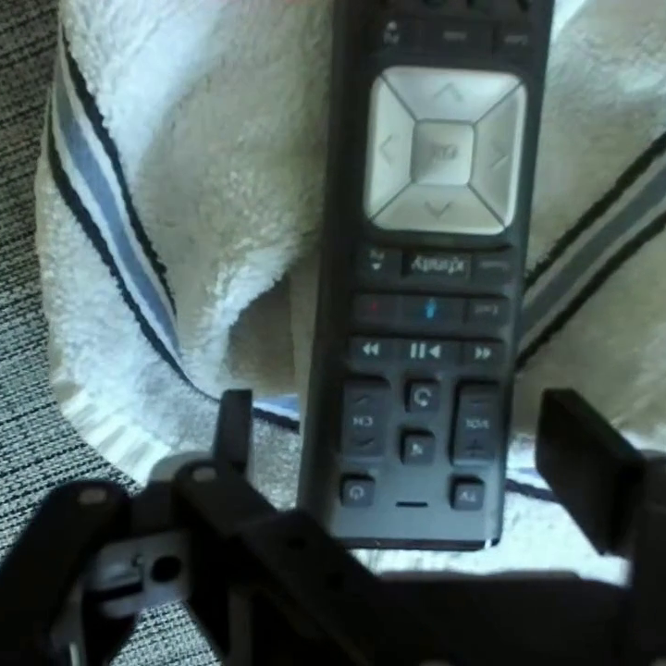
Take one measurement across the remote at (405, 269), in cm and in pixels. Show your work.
True span: about 4.6 cm
Edges: (321, 263), (523, 279)
Span in the image = sqrt((523 - 321)^2 + (279 - 263)^2) = 203 px
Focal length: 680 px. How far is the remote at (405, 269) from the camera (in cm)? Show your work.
Depth = focal length * true span / span in the image = 680 * 4.6 / 203 = 15.4 cm
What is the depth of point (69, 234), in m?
0.167
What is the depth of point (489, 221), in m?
0.150
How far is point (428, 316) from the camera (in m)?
0.153
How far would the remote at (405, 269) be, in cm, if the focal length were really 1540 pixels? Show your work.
Depth = focal length * true span / span in the image = 1540 * 4.6 / 203 = 34.9 cm
